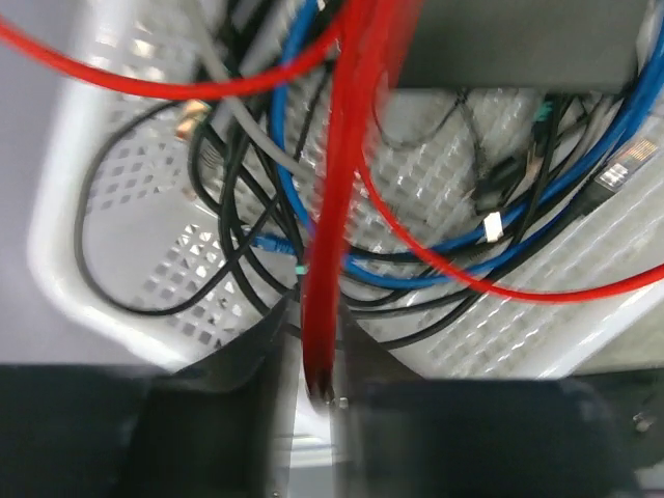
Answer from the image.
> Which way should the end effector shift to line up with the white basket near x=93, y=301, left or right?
Going by the photo, left.
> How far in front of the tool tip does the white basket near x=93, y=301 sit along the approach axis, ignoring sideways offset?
About 2.8 centimetres along the axis.
